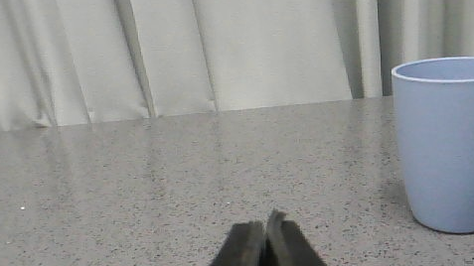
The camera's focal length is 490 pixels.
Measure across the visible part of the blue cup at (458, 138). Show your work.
Real size ~ 12.3 cm
Edge pixels: (458, 57), (458, 233)
Size in the image = 233 - 57 = 176 px
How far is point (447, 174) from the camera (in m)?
0.305
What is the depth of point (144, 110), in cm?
69.6
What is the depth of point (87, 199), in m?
0.446
